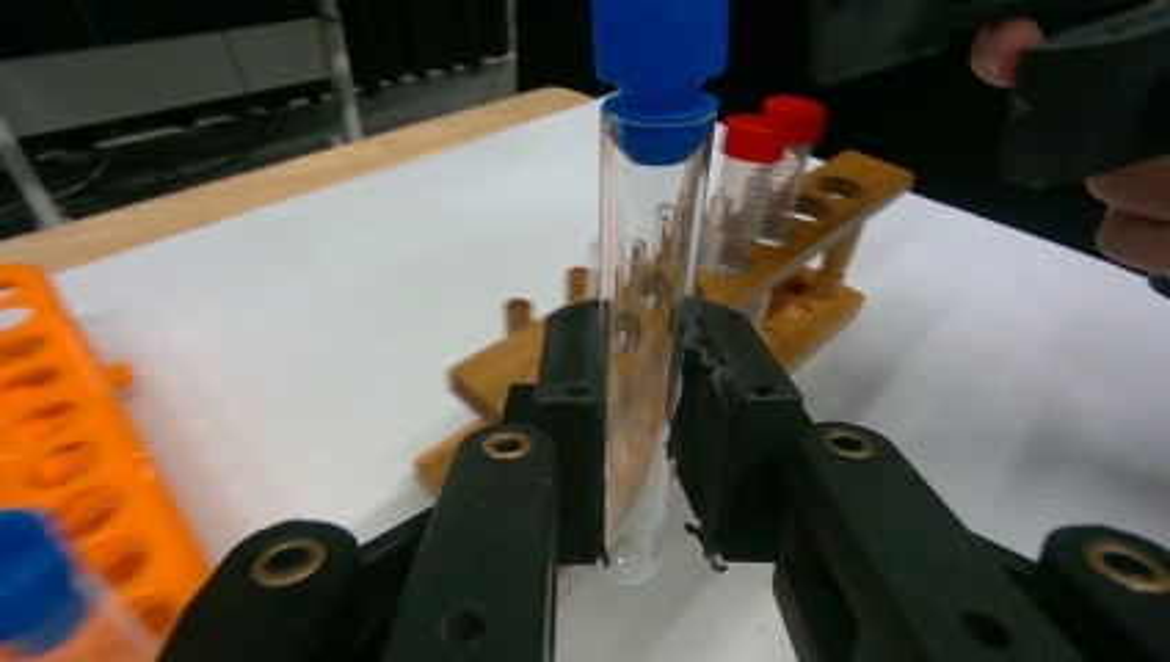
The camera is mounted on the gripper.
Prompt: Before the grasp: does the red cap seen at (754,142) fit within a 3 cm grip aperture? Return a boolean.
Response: true

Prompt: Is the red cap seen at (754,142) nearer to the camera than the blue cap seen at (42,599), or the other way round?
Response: blue cap

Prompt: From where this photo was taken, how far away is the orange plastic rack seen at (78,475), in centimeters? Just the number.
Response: 17.7

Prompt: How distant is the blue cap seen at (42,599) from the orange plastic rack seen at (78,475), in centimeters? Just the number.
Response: 11.8

